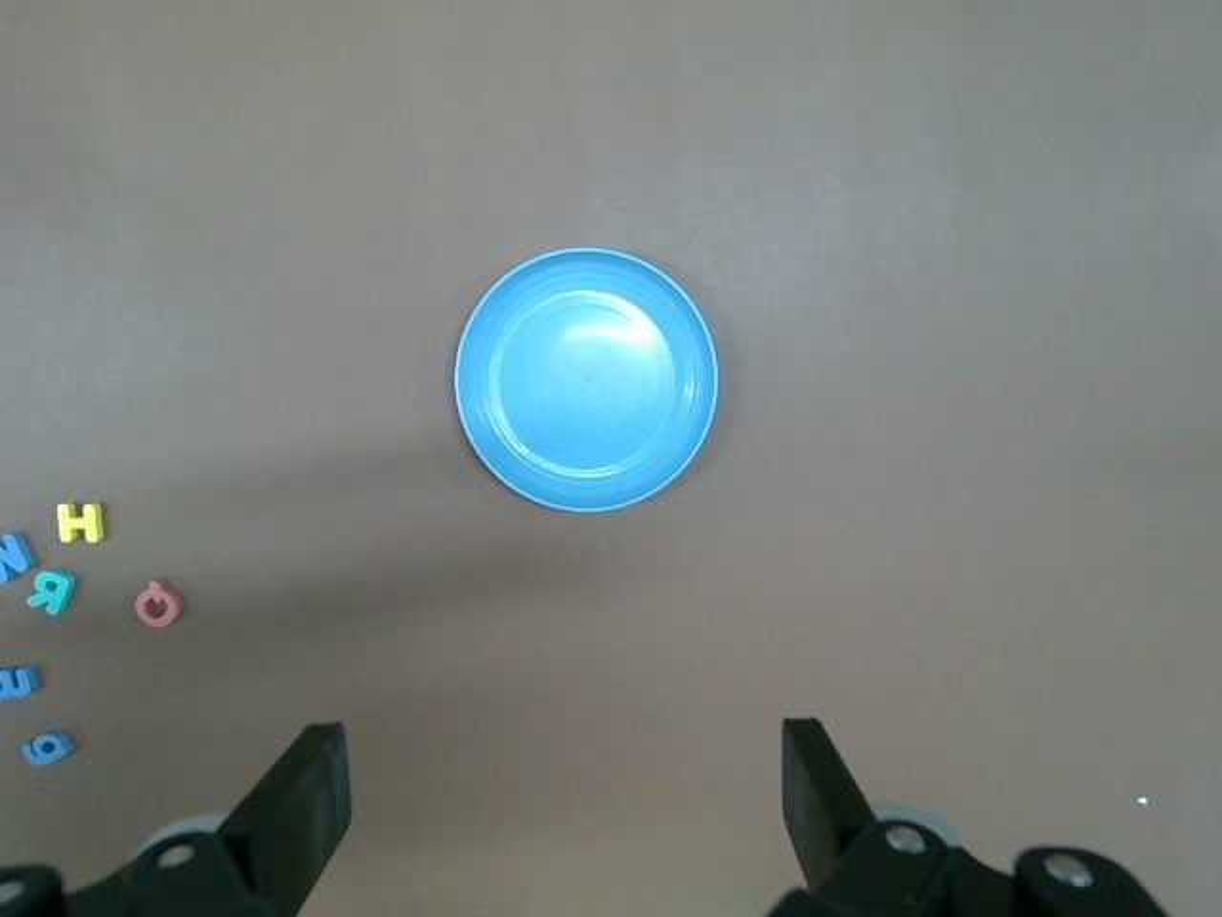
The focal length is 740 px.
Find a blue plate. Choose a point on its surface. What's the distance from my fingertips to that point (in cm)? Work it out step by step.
Where the fingertips would meet: pixel (566, 730), depth ~ 16.4 cm
Blue plate: pixel (587, 358), depth ~ 57.0 cm
Ahead = object depth - fingertip depth = 57.0 - 16.4 = 40.6 cm
Right of the fingertips ~ -1.1 cm
Down from the fingertips ~ -13.9 cm
Distance = sqrt(ahead**2 + right**2 + down**2) = sqrt(40.6**2 + (-1.1)**2 + (-13.9)**2) = 42.9 cm
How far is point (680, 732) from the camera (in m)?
0.625
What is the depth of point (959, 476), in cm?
59.5
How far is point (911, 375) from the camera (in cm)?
58.1
